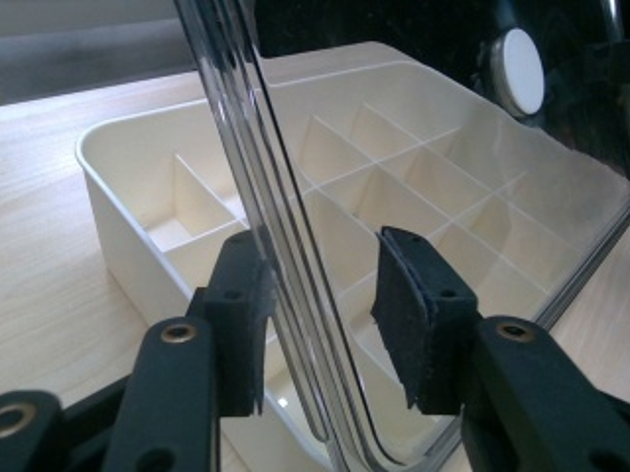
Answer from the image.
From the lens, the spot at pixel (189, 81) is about 403mm away.
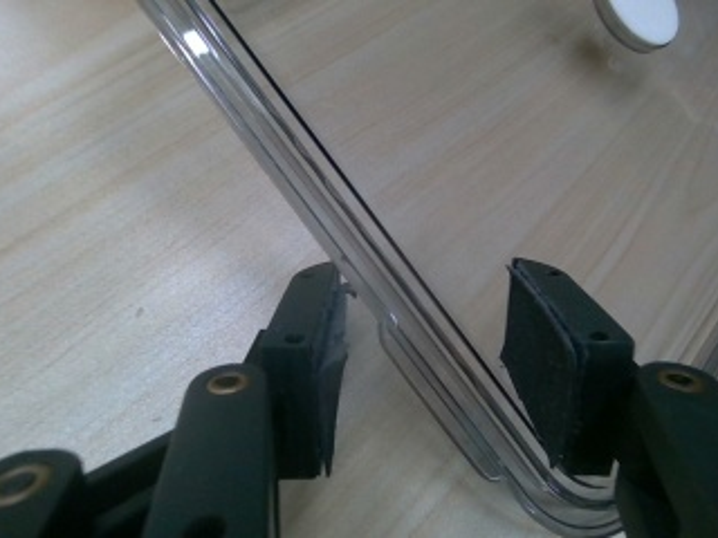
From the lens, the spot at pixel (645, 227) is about 157mm away.
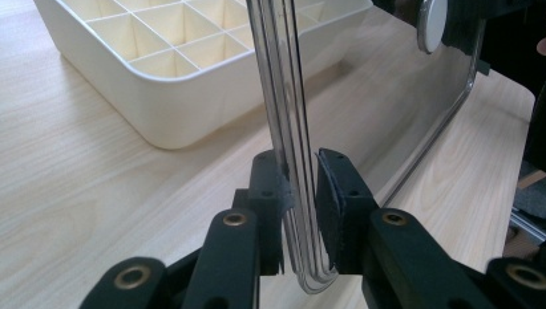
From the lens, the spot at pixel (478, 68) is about 476mm away.
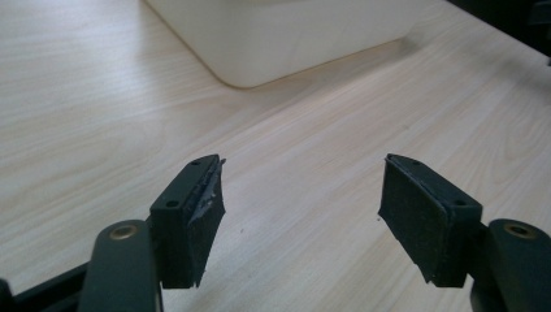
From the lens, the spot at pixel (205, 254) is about 83mm away.
